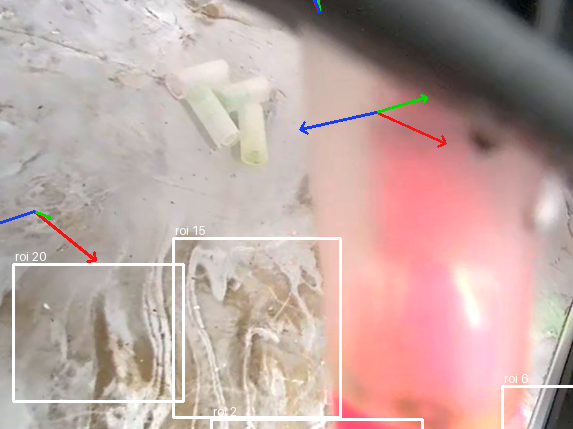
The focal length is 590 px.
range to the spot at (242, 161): 37 centimeters
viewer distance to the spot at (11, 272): 29 centimeters
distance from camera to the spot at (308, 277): 35 centimeters
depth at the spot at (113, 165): 34 centimeters
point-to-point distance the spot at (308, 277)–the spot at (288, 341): 4 centimeters
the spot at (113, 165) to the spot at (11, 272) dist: 7 centimeters
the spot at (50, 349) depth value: 28 centimeters
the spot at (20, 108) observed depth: 34 centimeters
